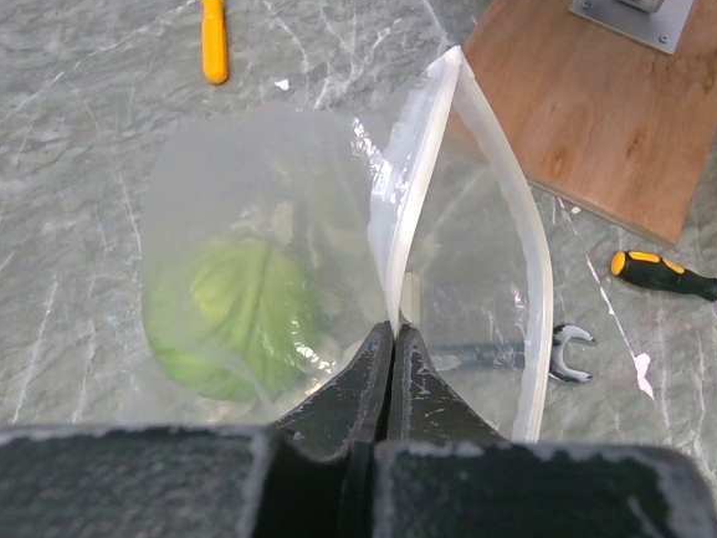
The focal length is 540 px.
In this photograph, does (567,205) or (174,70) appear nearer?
(567,205)

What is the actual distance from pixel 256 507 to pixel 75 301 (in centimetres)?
40.4

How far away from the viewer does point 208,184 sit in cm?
41.9

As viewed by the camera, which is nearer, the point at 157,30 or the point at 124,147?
the point at 124,147

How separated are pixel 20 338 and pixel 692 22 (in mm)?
599

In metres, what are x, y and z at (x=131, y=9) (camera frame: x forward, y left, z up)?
(0.481, 0.191, 0.221)

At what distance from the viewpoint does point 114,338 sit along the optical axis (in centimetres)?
38.3

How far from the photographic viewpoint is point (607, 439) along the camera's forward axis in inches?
13.69

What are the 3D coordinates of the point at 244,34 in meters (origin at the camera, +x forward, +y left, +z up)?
(0.470, 0.095, 0.199)

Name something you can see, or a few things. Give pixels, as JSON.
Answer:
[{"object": "whitish zipper strip", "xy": [537, 271]}, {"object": "cabbage", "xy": [226, 302]}]

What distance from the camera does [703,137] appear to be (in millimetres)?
413

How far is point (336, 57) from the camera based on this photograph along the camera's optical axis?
0.460m

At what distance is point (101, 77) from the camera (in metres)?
0.457

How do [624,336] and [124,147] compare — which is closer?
[624,336]

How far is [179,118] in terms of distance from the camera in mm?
442

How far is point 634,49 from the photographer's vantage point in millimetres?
445

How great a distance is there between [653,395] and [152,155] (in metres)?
0.412

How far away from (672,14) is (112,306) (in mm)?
524
